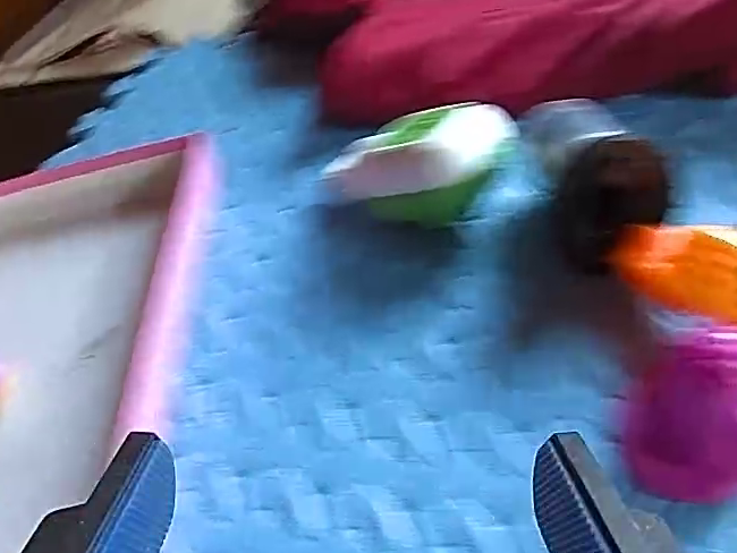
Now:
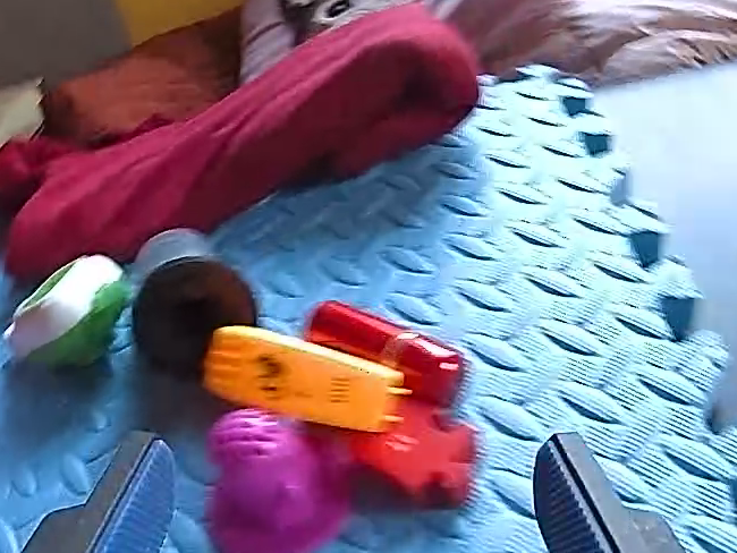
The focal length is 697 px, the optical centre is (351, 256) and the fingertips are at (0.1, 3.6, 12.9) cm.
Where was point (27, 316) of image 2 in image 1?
[385, 156]
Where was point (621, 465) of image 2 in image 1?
out of view
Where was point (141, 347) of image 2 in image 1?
[548, 222]
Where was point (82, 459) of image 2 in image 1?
[437, 338]
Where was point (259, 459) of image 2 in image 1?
[736, 382]
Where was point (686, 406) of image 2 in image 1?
out of view
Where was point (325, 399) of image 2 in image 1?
out of view
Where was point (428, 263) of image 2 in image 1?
out of view
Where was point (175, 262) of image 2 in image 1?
[615, 137]
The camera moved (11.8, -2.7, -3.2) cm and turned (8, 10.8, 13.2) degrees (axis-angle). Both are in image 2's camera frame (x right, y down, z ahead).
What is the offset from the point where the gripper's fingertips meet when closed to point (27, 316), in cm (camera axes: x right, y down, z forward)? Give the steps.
Match in image 1: (385, 156)
Lens distortion: too large to triangulate
Depth: about 31.8 cm
Right of the camera: about -16.0 cm
Down from the camera: about 3.0 cm
Offset = (right, down, depth) - fingertips = (-16.0, 3.0, 31.8) - (0.1, 3.6, 12.9) = (-16.1, -0.6, 18.9) cm
Would closing now pinch that exact spot? no
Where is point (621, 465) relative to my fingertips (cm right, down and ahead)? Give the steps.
Match in image 1: out of view, so can't triangulate
Depth: about 22.7 cm
Right of the camera: about 9.6 cm
Down from the camera: about 7.4 cm
Offset = (right, down, depth) - fingertips = (9.6, 7.4, 22.7) - (0.1, 3.6, 12.9) = (9.5, 3.8, 9.8) cm
Would closing now pinch that exact spot? no
